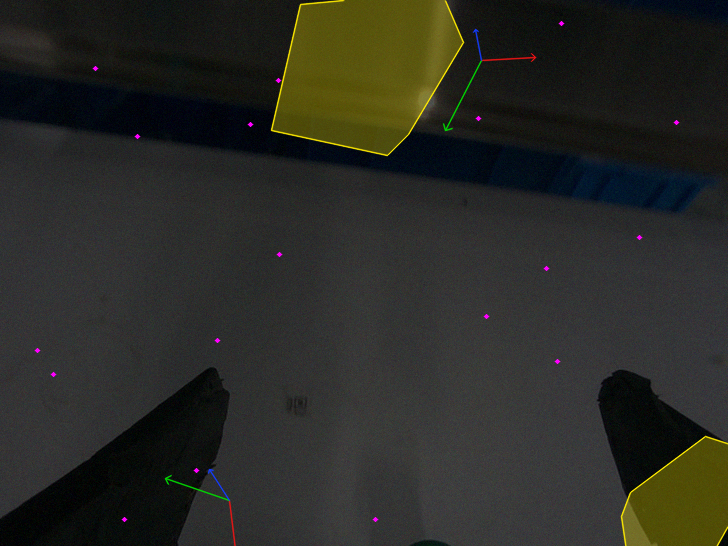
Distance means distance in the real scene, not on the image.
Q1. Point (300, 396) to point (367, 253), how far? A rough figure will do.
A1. Approximately 6 inches.

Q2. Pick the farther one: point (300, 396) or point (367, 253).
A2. Point (367, 253).

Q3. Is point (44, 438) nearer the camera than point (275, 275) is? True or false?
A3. True.

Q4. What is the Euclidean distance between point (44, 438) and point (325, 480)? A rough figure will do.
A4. Approximately 7 inches.

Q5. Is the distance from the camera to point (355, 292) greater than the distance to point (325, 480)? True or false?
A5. True.

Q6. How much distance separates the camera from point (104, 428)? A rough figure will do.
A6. Approximately 11 inches.

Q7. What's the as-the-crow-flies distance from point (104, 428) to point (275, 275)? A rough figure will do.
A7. Approximately 6 inches.

